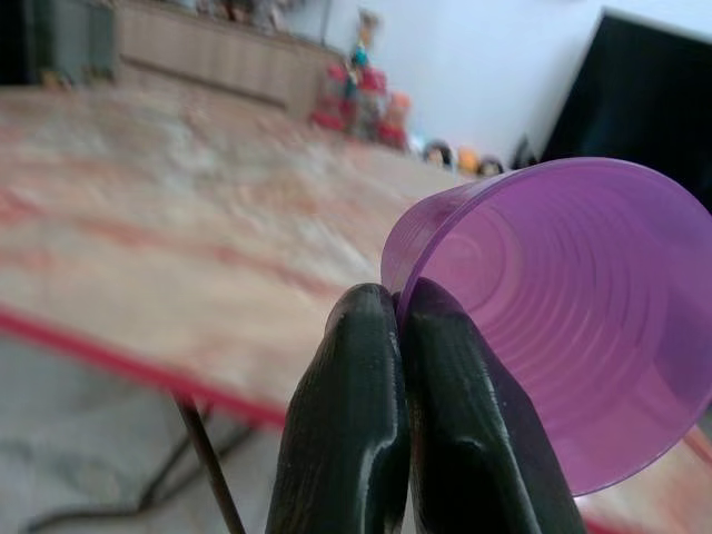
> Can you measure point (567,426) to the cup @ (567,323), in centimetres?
3.3 centimetres
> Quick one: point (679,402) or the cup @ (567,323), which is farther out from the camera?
the cup @ (567,323)
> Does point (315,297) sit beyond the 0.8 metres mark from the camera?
no
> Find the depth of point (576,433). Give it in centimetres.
12.5 centimetres
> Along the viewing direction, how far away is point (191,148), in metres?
0.626 metres
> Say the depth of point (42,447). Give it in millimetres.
932 millimetres
